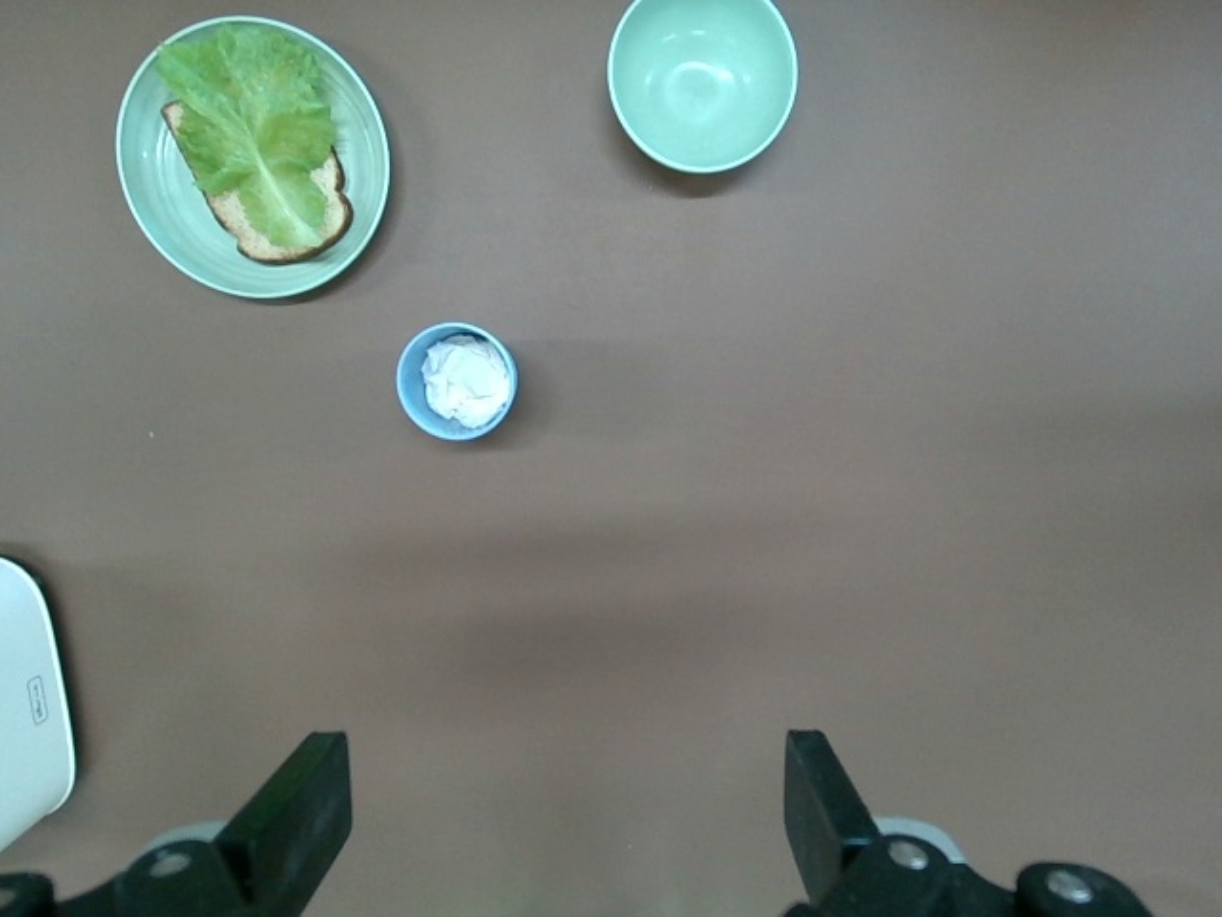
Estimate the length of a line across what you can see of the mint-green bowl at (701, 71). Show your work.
Real size ≈ 13.4 cm
Opposite edges: (610, 86), (795, 86)
Size in pixels = 795 − 610 = 185 px
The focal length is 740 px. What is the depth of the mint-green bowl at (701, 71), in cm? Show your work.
Distance = focal length × real size ÷ size in pixels = 740 × 13.4 ÷ 185 = 53.6 cm
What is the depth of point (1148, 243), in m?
0.597
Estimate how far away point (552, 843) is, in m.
0.660
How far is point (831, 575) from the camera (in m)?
0.631
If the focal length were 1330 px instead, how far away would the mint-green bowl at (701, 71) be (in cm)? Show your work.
Distance = focal length × real size ÷ size in pixels = 1330 × 13.4 ÷ 185 = 96.3 cm
